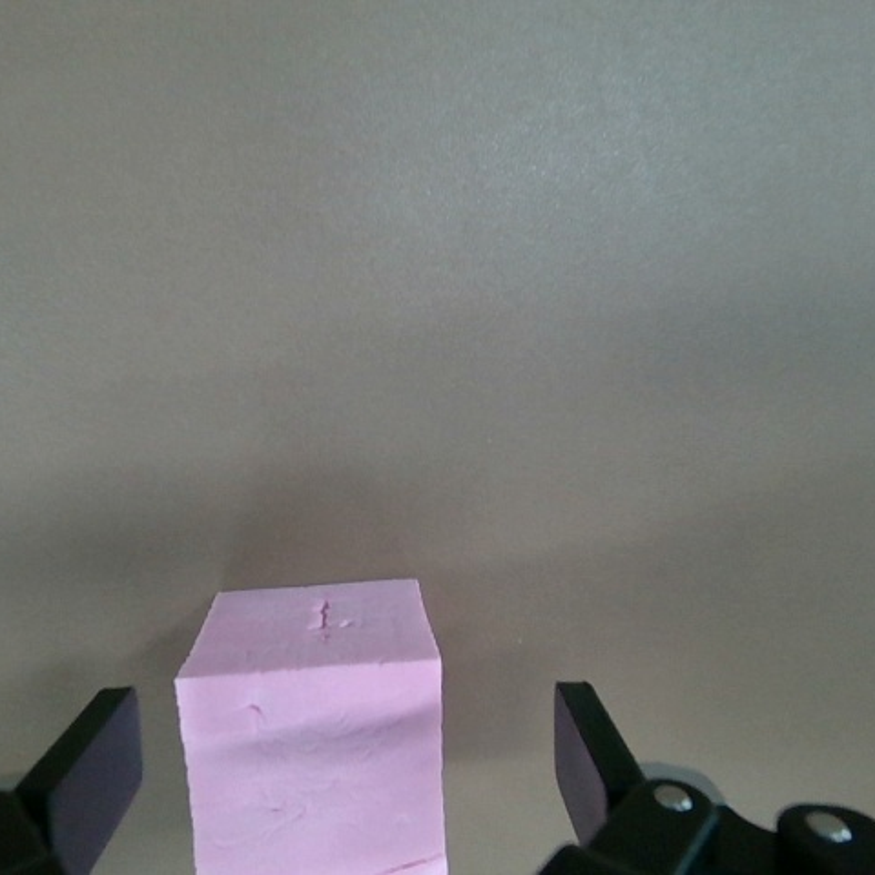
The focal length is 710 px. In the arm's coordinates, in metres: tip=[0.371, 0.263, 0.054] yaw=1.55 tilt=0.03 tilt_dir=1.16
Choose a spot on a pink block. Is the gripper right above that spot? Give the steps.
Pink block: pixel (307, 684)
Where the gripper would land: (348, 688)
Error right in the image ≈ -0.010 m
Error up in the image ≈ 0.002 m
Image right, in the arm's axes = (cos(yaw), sin(yaw)) = (cos(1.55), sin(1.55)) = (0.021, 1.000)
Image up, in the arm's axes = (-sin(yaw), cos(yaw)) = (-1.000, 0.021)
Move = error right * image right + error up * image up = -0.010 * (0.021, 1.000) + 0.002 * (-1.000, 0.021) = (-0.002, -0.010) m
Target = tip + move = (0.371, 0.263) + (-0.002, -0.010) = (0.369, 0.253) m
Length of the move = sqrt((-0.002)^2 + (-0.010)^2) = 0.010 m
Lined up (within 0.02 m)? 0.010 < 0.02, so yes
